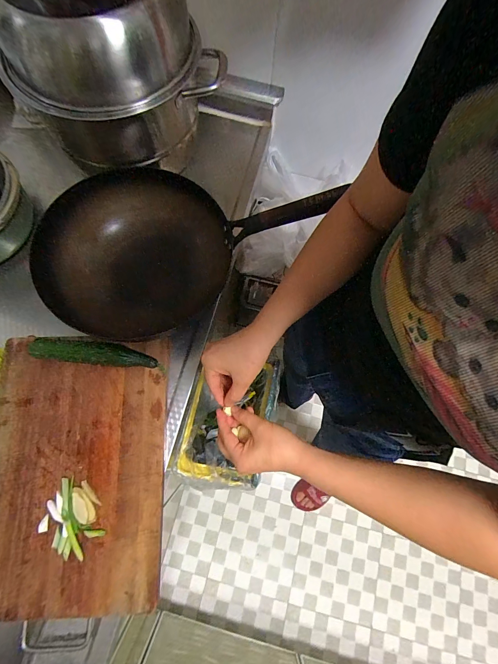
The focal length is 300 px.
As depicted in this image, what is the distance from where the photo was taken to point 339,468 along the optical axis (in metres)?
0.350

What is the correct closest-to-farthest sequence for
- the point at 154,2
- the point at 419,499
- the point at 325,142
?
the point at 419,499, the point at 154,2, the point at 325,142

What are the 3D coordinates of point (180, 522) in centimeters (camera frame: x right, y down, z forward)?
(-25.3, 69.9, 109.9)

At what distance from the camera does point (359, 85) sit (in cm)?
62.0

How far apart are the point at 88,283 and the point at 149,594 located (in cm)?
48.2

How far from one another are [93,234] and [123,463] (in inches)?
15.10

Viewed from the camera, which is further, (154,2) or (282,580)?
(282,580)

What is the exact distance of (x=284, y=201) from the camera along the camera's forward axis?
800 millimetres

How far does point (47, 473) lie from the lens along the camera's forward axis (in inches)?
17.00

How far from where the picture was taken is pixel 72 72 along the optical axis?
0.391 m

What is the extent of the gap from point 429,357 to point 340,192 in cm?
30.4

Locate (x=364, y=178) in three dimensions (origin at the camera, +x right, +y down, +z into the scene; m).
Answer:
(0.134, -0.179, 0.348)

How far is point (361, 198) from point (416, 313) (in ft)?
0.589

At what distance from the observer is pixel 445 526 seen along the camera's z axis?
0.290m

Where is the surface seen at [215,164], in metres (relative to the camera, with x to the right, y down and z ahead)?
(-0.086, -0.427, 0.757)

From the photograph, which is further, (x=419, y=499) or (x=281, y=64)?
(x=281, y=64)

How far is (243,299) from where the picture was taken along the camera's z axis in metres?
1.010

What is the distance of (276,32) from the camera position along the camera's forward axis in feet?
1.693

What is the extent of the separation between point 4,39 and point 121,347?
435 mm

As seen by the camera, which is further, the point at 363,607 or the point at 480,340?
the point at 363,607

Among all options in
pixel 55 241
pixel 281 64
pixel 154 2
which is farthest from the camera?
pixel 281 64

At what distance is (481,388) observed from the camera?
0.217m

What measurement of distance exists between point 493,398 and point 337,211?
0.870 ft
